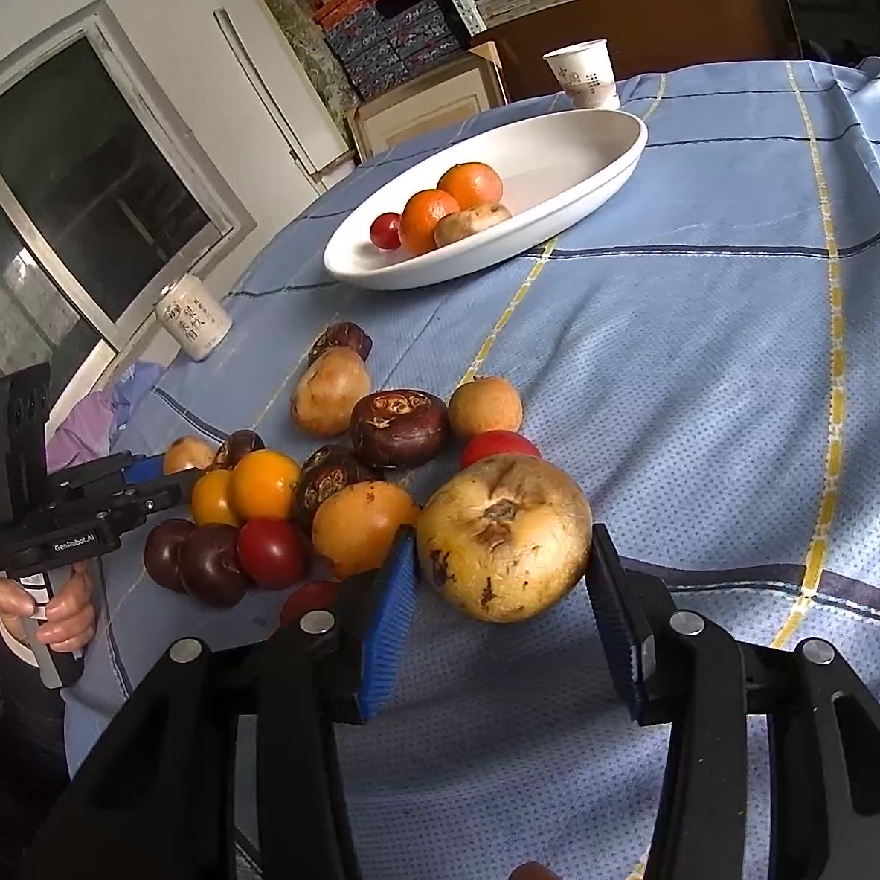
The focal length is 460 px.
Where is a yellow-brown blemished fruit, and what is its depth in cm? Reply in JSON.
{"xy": [503, 532], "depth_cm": 10.6}
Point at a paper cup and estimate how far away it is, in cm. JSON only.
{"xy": [582, 68], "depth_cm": 37.5}
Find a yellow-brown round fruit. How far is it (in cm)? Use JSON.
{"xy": [354, 525], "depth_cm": 13.8}
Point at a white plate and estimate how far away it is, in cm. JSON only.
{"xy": [565, 163], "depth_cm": 32.8}
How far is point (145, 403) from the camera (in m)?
0.440
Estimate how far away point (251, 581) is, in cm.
17.6
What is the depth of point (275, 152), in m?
1.259
